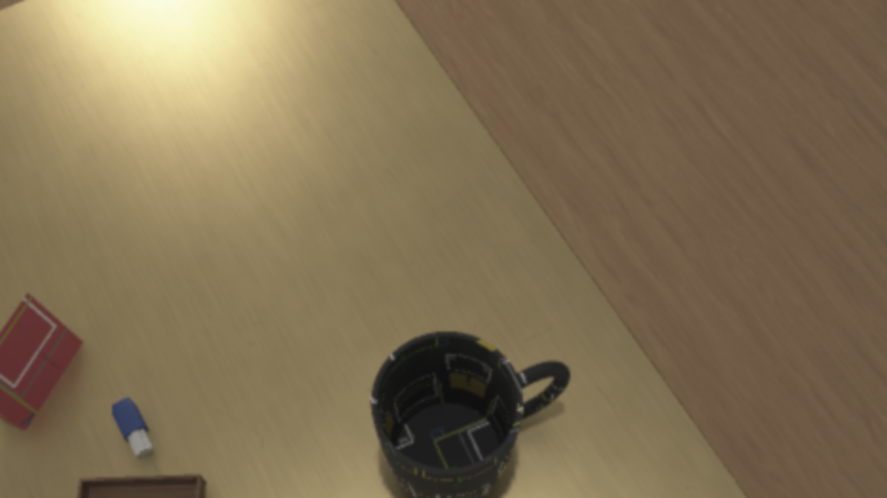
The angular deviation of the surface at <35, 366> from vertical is 18°.
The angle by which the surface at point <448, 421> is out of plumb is 90°.
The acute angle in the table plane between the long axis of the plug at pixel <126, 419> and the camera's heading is 30°.
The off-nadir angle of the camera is 29°.
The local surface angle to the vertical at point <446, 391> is 6°.
